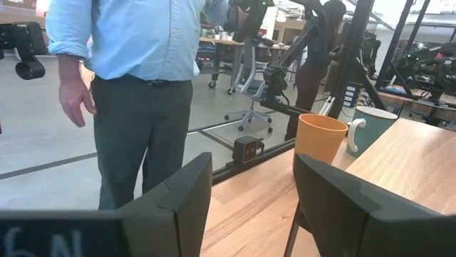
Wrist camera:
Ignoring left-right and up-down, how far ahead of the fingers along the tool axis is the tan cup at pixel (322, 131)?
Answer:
~261 mm
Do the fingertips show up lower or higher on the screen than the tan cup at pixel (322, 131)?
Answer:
lower
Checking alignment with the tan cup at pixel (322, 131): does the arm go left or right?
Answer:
right
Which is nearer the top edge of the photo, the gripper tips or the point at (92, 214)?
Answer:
the gripper tips
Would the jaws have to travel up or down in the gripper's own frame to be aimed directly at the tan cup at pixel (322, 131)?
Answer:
down
